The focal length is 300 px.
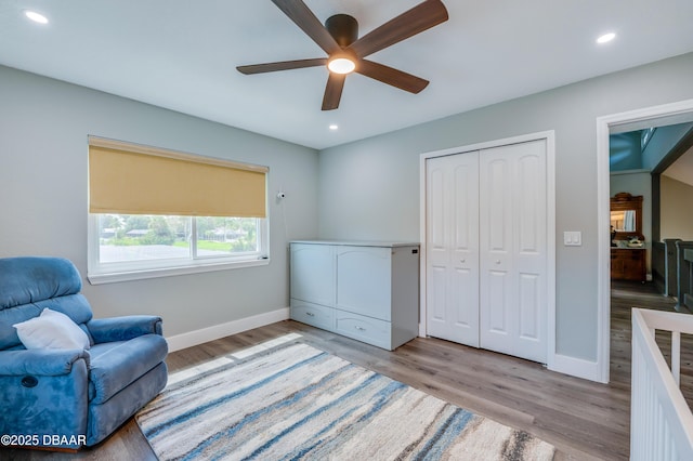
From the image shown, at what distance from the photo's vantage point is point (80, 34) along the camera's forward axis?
6.20ft

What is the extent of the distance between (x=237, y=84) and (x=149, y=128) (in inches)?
43.6

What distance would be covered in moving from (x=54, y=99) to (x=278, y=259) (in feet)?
8.71

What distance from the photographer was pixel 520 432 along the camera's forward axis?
183cm

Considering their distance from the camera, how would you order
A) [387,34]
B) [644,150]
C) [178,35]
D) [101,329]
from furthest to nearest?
[644,150]
[101,329]
[178,35]
[387,34]

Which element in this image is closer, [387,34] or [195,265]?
[387,34]

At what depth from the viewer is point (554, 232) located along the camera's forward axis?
103 inches

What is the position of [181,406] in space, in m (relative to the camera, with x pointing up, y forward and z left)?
(-1.25, 2.11, 1.17)

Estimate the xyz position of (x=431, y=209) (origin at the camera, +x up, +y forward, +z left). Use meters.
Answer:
(0.24, 3.42, -0.97)

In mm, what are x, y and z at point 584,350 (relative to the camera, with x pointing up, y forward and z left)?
(-1001, 2492, -1989)

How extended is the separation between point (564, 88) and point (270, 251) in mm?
3564

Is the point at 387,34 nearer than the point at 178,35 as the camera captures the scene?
Yes

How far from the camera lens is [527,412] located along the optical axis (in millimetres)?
2033

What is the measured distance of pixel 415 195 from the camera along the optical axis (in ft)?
11.6

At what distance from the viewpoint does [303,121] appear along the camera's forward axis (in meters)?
3.40

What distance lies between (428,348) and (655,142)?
6152 mm

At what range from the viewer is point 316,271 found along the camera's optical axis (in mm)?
3826

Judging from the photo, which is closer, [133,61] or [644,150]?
[133,61]

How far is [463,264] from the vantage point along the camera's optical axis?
3.18 m

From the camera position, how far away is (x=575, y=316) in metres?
2.53

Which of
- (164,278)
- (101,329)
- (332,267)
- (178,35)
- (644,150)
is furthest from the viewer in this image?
(644,150)

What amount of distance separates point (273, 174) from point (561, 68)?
3.20 meters

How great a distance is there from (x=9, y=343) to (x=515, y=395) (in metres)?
3.42
